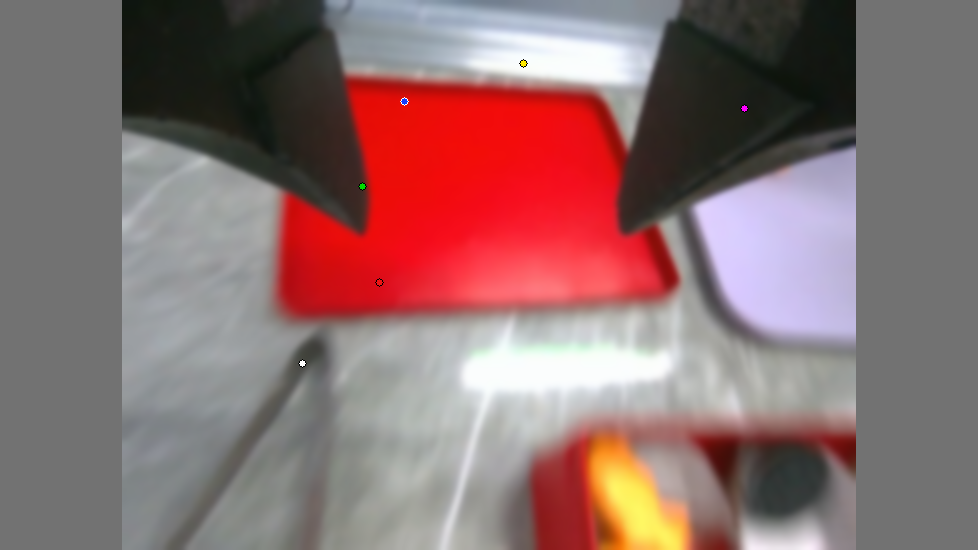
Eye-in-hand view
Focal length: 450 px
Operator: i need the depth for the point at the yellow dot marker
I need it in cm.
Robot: 40.5 cm
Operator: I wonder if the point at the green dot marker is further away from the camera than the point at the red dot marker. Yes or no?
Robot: no
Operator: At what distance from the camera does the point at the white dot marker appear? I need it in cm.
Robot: 23.4 cm
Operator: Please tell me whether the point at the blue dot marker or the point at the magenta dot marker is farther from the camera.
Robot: the point at the blue dot marker
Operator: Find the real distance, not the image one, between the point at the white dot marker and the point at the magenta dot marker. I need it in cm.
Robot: 22.1 cm
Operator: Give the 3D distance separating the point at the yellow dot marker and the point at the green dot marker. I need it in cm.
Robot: 32.2 cm
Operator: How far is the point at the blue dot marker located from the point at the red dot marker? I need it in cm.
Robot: 16.4 cm
